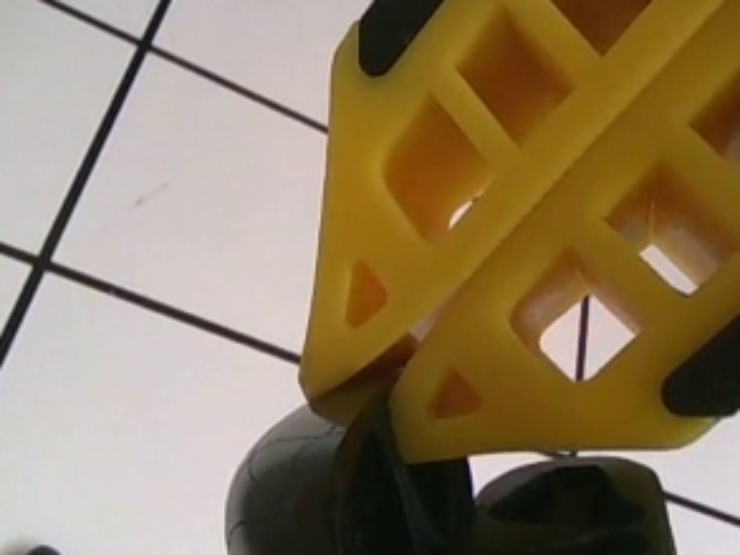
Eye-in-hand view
### Estimate the camera's range to the surface at (597, 261). Measure in millimetres. Answer in JSON.
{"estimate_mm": 87}

### Find the distance between the surface at (652, 129) and the camera. Measure in millimetres. Answer in JSON.
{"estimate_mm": 83}

### So how far away from us is the surface at (241, 513) in this picture? Measure in millimetres. Answer in JSON.
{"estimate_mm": 87}

